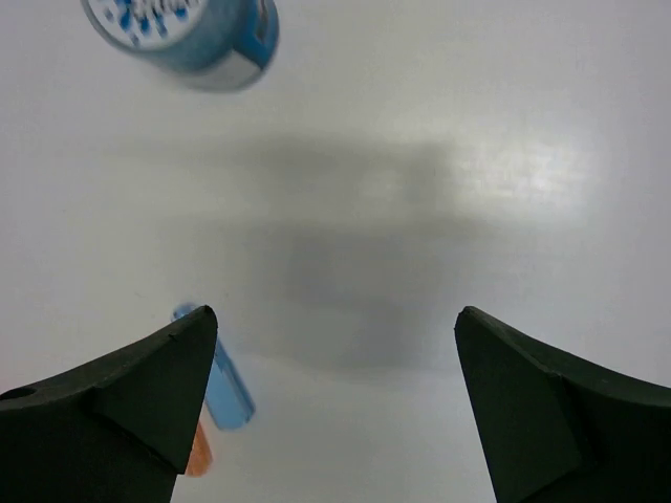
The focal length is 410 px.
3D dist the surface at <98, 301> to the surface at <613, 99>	32.6 centimeters
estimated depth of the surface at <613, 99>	20.0 centimeters
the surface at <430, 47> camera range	21.0 centimeters
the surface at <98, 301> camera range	27.7 centimeters
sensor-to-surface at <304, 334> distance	25.4 centimeters
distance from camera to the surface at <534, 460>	9.1 centimeters
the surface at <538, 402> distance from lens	8.9 centimeters
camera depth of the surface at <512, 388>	10.2 centimeters
